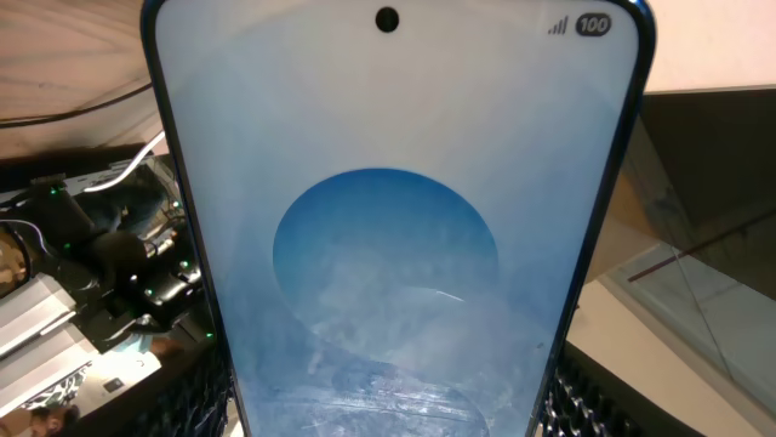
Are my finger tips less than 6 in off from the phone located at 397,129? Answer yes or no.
Yes
